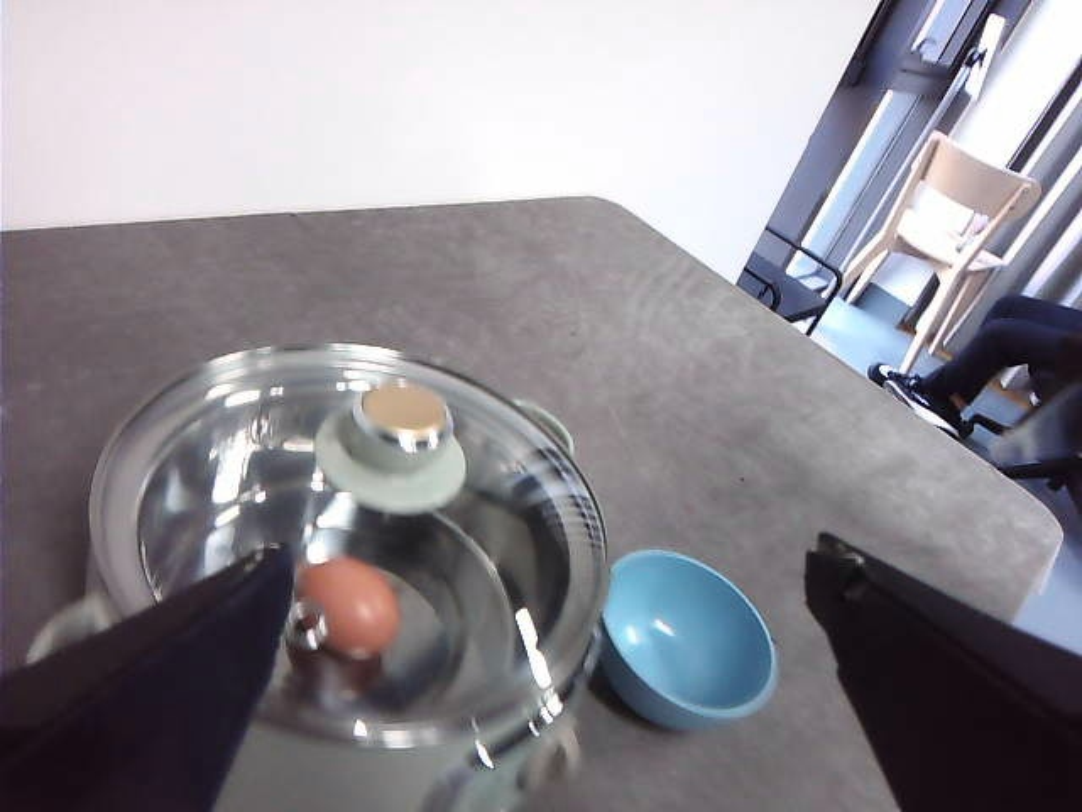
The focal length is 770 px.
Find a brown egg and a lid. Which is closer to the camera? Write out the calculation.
Brown egg: pixel (350, 591), depth: about 39.5 cm
Lid: pixel (369, 455), depth: about 34.2 cm
Compare the depths: 34.2 < 39.5
Closer to the camera: lid
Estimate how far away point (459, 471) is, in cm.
36.3
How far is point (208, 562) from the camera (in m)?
0.41
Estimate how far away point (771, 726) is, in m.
0.52
